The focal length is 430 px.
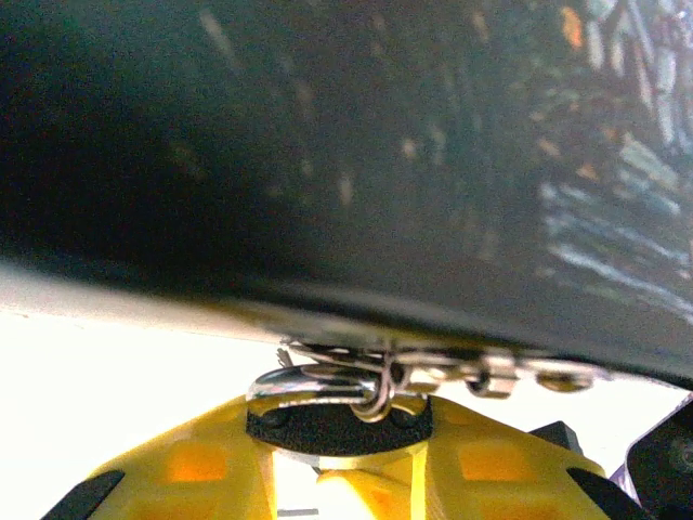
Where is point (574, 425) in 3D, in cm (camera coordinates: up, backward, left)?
(-17.4, -44.8, -24.9)

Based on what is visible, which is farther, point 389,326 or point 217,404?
point 217,404

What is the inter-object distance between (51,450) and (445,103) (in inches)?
10.82

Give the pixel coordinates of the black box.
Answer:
[325,130]

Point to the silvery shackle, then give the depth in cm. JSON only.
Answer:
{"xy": [309, 379], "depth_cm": 7.6}

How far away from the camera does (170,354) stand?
22.9 centimetres

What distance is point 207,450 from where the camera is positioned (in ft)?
0.228

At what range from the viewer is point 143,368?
227mm

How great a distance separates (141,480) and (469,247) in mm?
58

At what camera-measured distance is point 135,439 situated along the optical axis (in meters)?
0.249

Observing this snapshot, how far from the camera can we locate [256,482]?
0.217 ft

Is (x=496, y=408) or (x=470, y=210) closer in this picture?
(x=470, y=210)

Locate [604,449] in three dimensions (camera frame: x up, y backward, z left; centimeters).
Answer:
(-22.9, -51.4, -32.3)

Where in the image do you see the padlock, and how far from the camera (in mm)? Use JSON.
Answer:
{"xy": [344, 425], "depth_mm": 79}

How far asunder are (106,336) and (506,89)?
213 mm

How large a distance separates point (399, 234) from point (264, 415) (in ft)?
0.141

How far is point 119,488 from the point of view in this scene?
5.8 centimetres

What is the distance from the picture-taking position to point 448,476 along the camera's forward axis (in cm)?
6.2

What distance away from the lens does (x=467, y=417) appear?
0.257 ft

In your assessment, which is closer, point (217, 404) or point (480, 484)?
point (480, 484)
